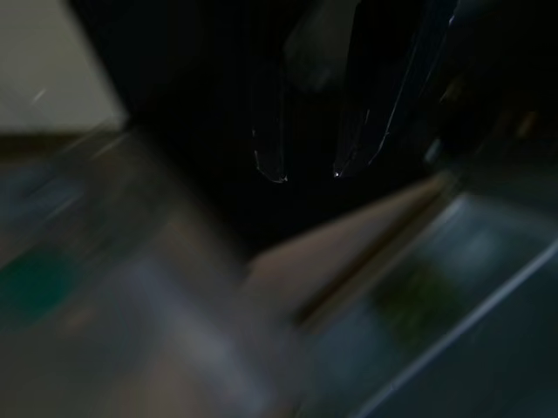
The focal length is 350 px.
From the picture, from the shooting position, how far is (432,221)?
0.677 m

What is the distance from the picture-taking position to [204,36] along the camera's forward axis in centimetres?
58.4

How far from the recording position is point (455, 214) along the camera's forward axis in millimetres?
650

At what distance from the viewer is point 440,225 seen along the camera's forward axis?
2.172 ft

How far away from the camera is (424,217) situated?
69.7 cm

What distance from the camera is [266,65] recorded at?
0.068 metres

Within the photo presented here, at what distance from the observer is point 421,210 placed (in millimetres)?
714
